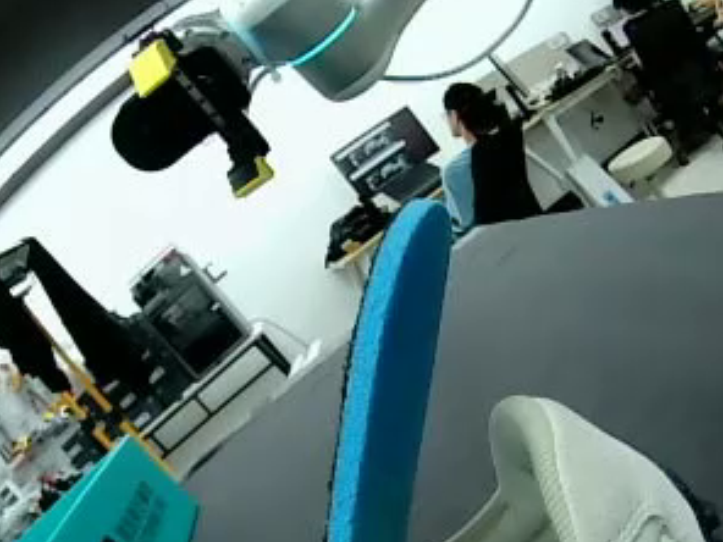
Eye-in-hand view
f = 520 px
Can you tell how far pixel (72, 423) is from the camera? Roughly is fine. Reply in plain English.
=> Looks like 2.8 m.
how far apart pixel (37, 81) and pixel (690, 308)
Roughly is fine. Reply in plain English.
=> Estimated: 3.3 m.
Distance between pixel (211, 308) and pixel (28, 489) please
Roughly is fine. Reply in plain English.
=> Estimated: 1.8 m.
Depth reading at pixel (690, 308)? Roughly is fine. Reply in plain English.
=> The depth is 0.3 m.
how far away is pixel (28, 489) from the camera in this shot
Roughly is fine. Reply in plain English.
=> 2.7 m, roughly.
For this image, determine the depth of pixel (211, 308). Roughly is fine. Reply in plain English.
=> That's 2.6 m.
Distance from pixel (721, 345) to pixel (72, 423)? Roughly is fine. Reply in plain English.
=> They're about 3.4 m apart.
